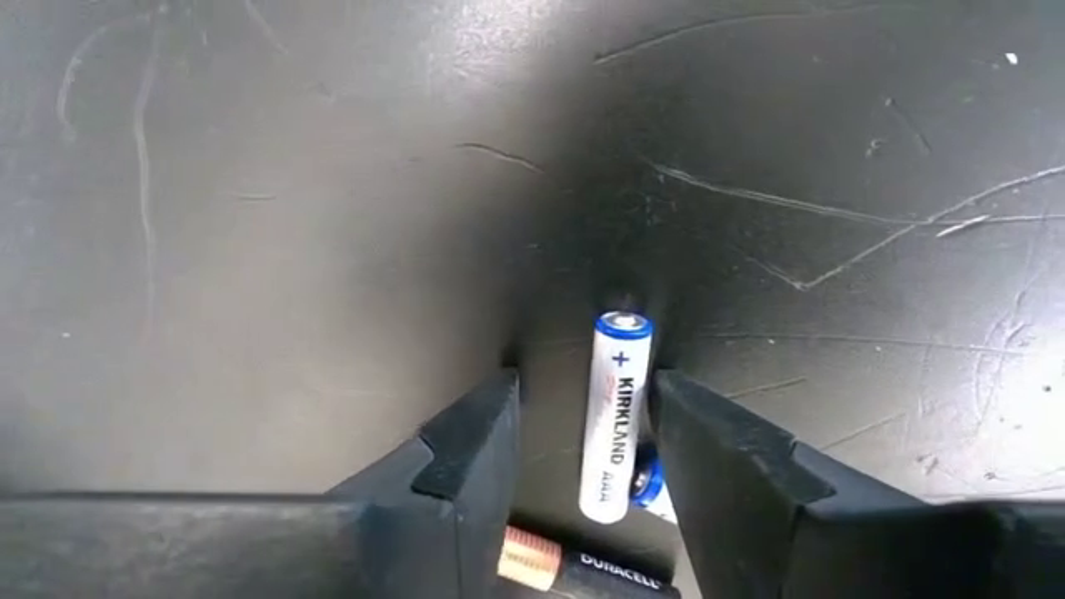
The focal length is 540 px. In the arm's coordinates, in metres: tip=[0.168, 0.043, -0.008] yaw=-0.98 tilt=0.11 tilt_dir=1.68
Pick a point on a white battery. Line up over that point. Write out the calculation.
White battery: at (619, 415)
Going straight down, the gripper lands at: (587, 399)
Error right in the image ≈ 0.006 m
Error up in the image ≈ 0.001 m
Image right, in the arm's axes = (cos(yaw), sin(yaw)) = (cos(-0.98), sin(-0.98)) = (0.557, -0.830)
Image up, in the arm's axes = (-sin(yaw), cos(yaw)) = (0.830, 0.557)
Move = error right × image right + error up × image up = 0.006 × (0.557, -0.830) + 0.001 × (0.830, 0.557) = (0.004, -0.004) m
New position = tip + move = (0.168, 0.043) + (0.004, -0.004) = (0.172, 0.039) m
Length of the move = √(0.004² + (-0.004)²) = 0.006 m
Lined up before the move (within 0.02 m)? 0.006 < 0.02, so yes
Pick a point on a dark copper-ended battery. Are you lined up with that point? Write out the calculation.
Dark copper-ended battery: at (586, 564)
Going straight down, the gripper lands at: (587, 399)
Error right in the image ≈ 0.000 m
Error up in the image ≈ -0.039 m
Image right, in the arm's axes = (cos(yaw), sin(yaw)) = (cos(-0.98), sin(-0.98)) = (0.557, -0.830)
Image up, in the arm's axes = (-sin(yaw), cos(yaw)) = (0.830, 0.557)
Move = error right × image right + error up × image up = 0.000 × (0.557, -0.830) + (-0.039) × (0.830, 0.557) = (-0.032, -0.022) m
New position = tip + move = (0.168, 0.043) + (-0.032, -0.022) = (0.136, 0.021) m
Length of the move = √((-0.032)² + (-0.022)²) = 0.039 m
Lined up (within 0.02 m)? 0.039 ≥ 0.02, so no
